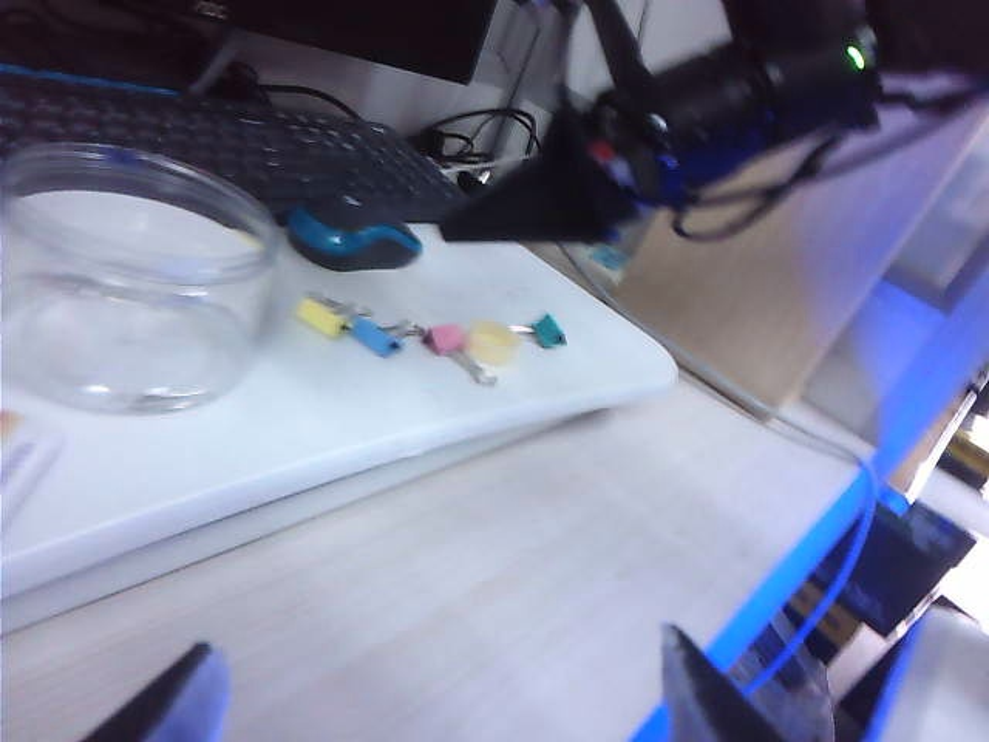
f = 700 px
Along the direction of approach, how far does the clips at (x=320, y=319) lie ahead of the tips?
11 inches
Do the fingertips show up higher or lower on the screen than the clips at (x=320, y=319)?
lower
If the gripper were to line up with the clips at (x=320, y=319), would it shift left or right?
left
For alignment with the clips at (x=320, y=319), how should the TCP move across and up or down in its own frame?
4 inches left and 3 inches down
